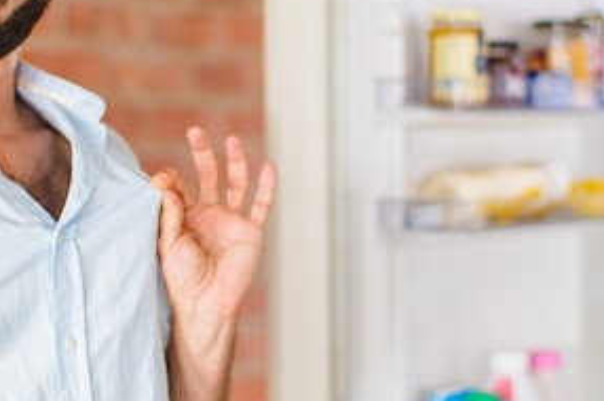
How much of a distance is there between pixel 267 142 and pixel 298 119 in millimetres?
71

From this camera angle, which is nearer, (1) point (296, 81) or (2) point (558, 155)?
(1) point (296, 81)

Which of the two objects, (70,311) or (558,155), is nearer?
(70,311)

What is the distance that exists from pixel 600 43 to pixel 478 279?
429mm

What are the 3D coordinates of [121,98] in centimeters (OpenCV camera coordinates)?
(-22, -12, 204)

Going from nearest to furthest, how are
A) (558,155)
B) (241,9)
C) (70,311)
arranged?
(70,311)
(241,9)
(558,155)

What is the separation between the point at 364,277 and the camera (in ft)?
7.80

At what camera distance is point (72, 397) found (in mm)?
1616

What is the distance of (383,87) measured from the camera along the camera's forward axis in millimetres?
2357

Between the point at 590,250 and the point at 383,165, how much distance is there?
0.61 meters

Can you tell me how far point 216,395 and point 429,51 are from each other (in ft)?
2.54

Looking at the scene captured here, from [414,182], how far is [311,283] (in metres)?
0.23

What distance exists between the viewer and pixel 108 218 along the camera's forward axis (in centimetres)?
170

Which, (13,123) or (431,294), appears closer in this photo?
(13,123)

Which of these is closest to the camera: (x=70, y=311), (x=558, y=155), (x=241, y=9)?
(x=70, y=311)

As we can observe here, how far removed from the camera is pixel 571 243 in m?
2.81

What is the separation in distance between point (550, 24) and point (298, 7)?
19.5 inches

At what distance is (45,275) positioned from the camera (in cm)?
161

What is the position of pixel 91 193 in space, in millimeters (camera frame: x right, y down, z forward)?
(-212, -8, 1696)

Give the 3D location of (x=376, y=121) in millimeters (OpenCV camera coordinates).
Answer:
(106, -112, 2370)

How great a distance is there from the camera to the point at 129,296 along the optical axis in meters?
1.69

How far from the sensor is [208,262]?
5.91 feet

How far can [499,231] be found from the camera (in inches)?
94.5
